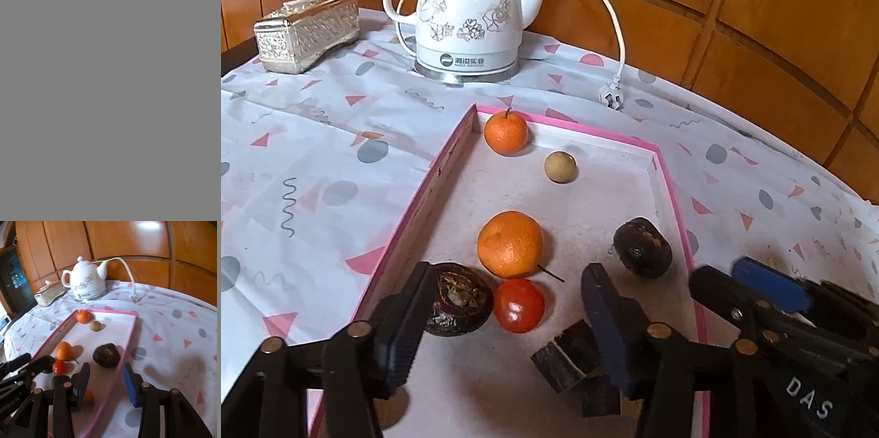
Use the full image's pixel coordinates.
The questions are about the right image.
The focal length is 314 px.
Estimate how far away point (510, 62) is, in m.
0.408
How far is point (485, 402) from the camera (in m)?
0.132
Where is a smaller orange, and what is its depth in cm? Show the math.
Location: (505, 133)
Opposite edges: (497, 112), (516, 154)
Apparent size = √((516 − 497)² + (154 − 112)²) = 46 px
Actual size ≈ 4.0 cm
Depth = focal length × actual size / apparent size = 314 × 4.0 / 46 = 27.3 cm
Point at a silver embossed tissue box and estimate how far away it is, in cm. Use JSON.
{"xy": [306, 34], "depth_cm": 36.7}
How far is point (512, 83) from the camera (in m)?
0.404
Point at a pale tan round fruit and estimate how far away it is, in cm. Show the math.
Location: (560, 168)
Opposite edges: (555, 151), (566, 183)
Apparent size = √((566 − 555)² + (183 − 151)²) = 34 px
Actual size ≈ 2.8 cm
Depth = focal length × actual size / apparent size = 314 × 2.8 / 34 = 25.9 cm
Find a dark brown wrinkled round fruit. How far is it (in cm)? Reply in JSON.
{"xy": [460, 306], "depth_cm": 14.9}
